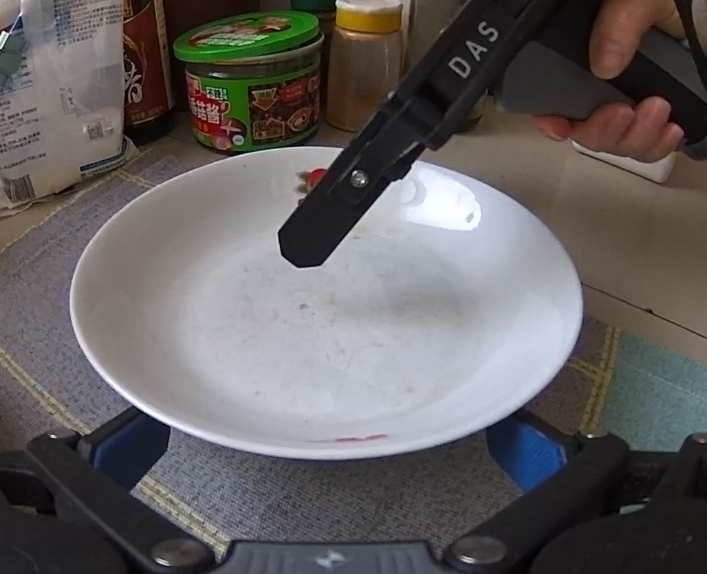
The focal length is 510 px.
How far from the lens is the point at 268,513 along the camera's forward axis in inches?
6.52

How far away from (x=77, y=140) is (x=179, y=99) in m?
0.116

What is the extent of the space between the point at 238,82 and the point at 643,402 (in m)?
0.292

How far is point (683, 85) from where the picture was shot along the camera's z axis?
0.174 meters

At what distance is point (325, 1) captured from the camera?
34.3 centimetres

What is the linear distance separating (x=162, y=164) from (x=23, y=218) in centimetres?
10.3

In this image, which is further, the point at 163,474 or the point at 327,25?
the point at 327,25

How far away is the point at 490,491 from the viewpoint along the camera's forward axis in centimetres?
17.5

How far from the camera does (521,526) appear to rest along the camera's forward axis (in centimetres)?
6.6

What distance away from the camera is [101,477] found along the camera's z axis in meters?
0.076

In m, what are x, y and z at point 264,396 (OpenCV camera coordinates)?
(-0.027, 0.034, 0.154)

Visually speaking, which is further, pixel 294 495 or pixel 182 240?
pixel 182 240

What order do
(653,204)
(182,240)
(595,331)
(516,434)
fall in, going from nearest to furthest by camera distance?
(516,434), (182,240), (595,331), (653,204)

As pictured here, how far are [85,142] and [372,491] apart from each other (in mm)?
270

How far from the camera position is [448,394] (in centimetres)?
15.8

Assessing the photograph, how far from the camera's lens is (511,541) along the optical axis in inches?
2.48

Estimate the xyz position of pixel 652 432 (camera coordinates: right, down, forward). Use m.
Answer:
(0.132, 0.064, 0.192)
